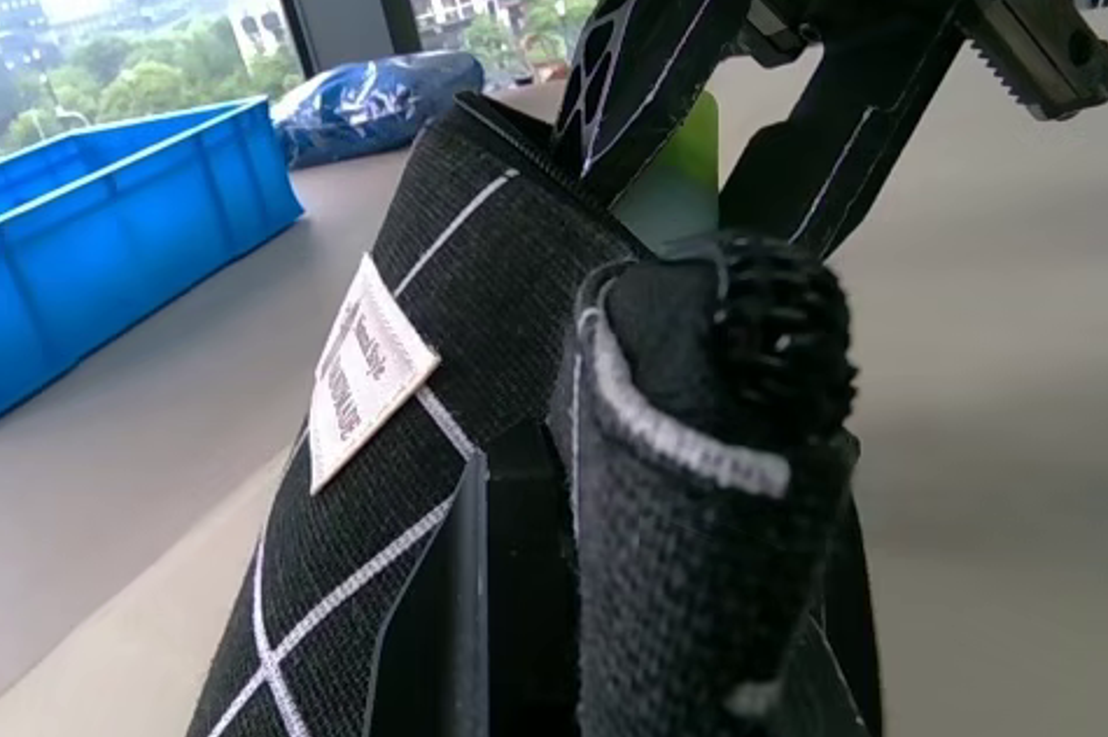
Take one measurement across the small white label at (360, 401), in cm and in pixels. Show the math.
True size ≈ 2.8 cm
Edge pixels: (323, 485), (400, 311)
Apparent size = sqrt((400 - 323)^2 + (485 - 311)^2) = 190 px
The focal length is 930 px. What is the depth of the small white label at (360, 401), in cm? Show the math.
Distance = focal length * true size / apparent size = 930 * 2.8 / 190 = 13.7 cm
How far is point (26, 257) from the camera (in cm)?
45.6
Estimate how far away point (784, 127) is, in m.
0.16
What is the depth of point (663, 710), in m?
0.06
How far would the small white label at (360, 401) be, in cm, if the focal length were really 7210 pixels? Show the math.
Distance = focal length * true size / apparent size = 7210 * 2.8 / 190 = 106.3 cm
